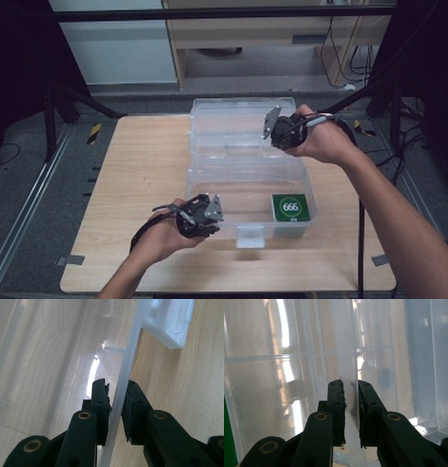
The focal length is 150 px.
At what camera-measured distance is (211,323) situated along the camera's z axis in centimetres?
18.7

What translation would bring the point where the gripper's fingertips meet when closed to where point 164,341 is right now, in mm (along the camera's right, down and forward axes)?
(41, -40, 8)

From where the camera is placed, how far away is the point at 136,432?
3.21 inches

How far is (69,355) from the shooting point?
0.19m

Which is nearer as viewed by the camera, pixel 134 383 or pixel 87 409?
pixel 87 409

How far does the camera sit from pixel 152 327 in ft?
0.34

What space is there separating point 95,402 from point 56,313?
17.5 centimetres

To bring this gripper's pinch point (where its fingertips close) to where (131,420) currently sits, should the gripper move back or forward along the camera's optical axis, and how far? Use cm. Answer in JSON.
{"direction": "back", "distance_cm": 3.3}

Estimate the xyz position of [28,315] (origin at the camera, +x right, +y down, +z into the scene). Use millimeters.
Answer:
(-118, -96, 205)

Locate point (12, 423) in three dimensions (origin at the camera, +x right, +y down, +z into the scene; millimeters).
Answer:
(-129, 52, 184)

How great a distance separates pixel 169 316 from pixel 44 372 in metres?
0.15

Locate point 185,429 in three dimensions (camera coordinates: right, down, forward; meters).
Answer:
(0.080, 0.051, 0.172)

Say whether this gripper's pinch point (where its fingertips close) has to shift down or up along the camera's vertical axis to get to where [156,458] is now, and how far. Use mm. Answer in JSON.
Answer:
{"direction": "down", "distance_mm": 26}

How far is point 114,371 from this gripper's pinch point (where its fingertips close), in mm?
76

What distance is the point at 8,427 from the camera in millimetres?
183

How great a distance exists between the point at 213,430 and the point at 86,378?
150 millimetres

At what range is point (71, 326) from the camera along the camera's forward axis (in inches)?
7.80

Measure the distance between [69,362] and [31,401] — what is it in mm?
71

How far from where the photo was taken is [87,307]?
0.20 m

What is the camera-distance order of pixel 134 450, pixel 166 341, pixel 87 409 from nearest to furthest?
pixel 87 409, pixel 166 341, pixel 134 450

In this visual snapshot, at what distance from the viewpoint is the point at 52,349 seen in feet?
0.64

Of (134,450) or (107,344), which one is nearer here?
(134,450)

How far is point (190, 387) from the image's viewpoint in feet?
0.58

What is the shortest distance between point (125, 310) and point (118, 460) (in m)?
0.18

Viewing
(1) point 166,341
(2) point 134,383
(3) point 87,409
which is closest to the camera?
(3) point 87,409

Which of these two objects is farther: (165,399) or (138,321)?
(165,399)

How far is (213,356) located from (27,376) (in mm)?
228
